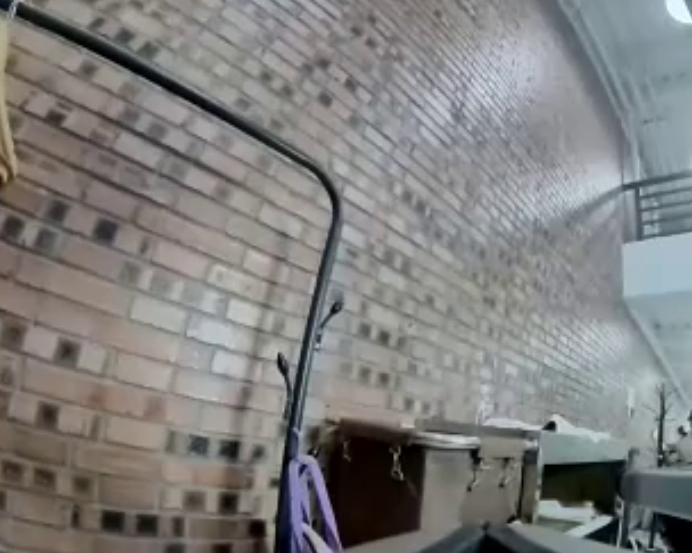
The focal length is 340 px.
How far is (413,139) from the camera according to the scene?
129.5cm

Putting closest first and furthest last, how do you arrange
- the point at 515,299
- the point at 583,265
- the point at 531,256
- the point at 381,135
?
the point at 381,135, the point at 515,299, the point at 531,256, the point at 583,265

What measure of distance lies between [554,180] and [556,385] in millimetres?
1390

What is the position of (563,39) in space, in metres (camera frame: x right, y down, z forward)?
(1.928, -2.586, 2.845)

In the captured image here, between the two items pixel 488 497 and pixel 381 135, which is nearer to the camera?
pixel 488 497

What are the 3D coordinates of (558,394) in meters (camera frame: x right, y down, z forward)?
(1.216, 0.680, 1.658)

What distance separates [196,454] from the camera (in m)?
0.730

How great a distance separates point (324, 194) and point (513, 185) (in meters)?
1.147

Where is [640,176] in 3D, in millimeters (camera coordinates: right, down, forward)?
(3837, -1647, 3610)

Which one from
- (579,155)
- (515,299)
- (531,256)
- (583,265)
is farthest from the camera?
(579,155)

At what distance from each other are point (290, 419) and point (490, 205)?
4.344 feet

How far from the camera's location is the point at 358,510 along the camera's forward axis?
0.683 m

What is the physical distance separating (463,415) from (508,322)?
0.538 meters

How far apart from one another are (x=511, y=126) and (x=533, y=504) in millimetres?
1917

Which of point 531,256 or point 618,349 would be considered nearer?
point 531,256

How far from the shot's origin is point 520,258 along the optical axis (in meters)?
1.611

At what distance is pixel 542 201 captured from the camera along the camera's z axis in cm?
187.8

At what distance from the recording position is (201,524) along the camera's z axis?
685 millimetres

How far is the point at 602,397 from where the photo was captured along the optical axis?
2.080m

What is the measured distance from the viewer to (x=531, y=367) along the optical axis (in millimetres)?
1512

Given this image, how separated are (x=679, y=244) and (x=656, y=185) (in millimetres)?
1169

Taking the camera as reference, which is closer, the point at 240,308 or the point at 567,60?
the point at 240,308

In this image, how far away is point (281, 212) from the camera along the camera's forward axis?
3.167ft
